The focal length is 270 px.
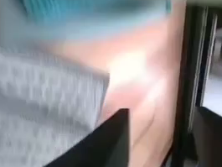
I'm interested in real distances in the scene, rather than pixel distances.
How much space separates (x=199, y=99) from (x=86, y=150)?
1.003 ft

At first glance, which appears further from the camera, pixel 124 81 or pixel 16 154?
pixel 124 81

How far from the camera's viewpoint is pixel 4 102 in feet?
0.367

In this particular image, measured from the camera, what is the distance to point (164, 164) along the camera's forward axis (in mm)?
369

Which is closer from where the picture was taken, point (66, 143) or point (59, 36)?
point (59, 36)

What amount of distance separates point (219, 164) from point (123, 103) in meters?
0.133

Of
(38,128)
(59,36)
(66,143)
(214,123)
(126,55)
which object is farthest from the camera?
(126,55)

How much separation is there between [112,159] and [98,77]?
0.337 ft

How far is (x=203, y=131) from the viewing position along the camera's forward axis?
88 mm

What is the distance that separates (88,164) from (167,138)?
0.302 meters

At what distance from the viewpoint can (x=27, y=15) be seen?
94mm

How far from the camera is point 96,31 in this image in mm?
121

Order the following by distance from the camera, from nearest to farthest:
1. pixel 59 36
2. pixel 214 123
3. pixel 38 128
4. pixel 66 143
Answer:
pixel 214 123 → pixel 59 36 → pixel 38 128 → pixel 66 143

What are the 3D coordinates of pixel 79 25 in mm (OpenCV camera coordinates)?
(-12, -23, 110)

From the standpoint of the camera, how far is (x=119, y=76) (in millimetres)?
191

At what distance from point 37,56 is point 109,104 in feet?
0.264

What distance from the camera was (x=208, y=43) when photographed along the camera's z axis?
30.9cm

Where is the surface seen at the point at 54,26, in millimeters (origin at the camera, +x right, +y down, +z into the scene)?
(-21, -21, 102)

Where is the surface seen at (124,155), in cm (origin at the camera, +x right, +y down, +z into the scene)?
(0.4, 2.2, 8.2)

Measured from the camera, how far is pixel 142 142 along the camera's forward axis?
0.876 ft

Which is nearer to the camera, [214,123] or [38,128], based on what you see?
[214,123]

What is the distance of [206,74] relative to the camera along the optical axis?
13.22 inches
